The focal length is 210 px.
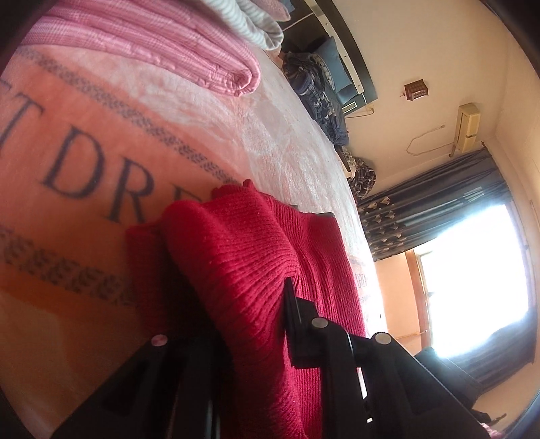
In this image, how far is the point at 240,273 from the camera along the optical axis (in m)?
0.09

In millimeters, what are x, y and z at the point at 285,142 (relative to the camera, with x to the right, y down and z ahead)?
(30, -167, 372)

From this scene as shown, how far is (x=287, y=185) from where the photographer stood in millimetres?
294

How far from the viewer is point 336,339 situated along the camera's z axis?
0.07m

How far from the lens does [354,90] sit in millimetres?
1330

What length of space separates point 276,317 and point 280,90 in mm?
670

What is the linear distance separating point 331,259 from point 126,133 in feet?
0.73

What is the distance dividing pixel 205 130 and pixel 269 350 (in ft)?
0.60

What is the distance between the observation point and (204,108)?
18.0cm

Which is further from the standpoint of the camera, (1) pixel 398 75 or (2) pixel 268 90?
(1) pixel 398 75

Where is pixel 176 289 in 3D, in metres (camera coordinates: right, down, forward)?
(-0.048, 0.031, 0.096)

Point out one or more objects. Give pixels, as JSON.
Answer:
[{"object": "pink blanket", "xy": [168, 53]}]

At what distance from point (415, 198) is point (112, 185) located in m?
3.02

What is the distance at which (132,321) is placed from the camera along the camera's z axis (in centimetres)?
7.7

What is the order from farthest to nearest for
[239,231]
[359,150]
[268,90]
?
1. [359,150]
2. [268,90]
3. [239,231]

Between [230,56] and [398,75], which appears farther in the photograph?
[398,75]

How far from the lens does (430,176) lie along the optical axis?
2.17 metres

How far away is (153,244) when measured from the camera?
0.09 meters
